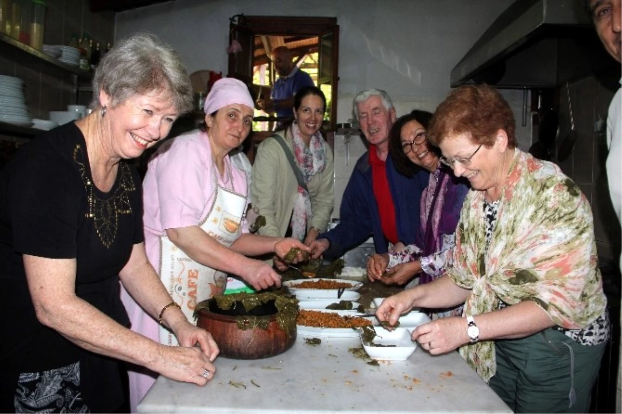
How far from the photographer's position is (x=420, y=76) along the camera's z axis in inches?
216

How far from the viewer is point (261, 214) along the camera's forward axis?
3789 mm

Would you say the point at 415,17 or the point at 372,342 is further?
the point at 415,17

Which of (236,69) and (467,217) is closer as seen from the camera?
(467,217)

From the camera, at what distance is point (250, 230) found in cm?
343

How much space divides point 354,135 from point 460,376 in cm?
411

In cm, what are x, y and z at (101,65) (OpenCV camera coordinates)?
(-59, -40, 149)

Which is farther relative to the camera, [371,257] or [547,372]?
[371,257]

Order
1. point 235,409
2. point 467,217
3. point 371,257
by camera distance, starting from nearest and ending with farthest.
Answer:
1. point 235,409
2. point 467,217
3. point 371,257

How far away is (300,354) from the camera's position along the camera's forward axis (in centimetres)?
173

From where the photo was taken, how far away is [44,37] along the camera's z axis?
419 cm

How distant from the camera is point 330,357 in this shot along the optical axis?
1715 mm

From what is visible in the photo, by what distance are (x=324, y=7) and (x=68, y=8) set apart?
2.47 meters

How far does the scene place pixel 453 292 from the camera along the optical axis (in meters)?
2.10

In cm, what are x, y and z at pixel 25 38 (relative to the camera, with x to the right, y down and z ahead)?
(-192, -113, 353)

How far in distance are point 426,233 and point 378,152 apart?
102 cm

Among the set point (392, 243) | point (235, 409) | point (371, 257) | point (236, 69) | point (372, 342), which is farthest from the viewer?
point (236, 69)

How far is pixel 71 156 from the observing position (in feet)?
4.76

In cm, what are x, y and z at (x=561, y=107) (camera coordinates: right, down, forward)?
(216, -86, 454)

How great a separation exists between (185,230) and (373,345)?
97 cm

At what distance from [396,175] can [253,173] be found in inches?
45.3

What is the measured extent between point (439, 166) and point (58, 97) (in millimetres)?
3409

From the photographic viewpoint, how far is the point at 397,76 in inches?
217
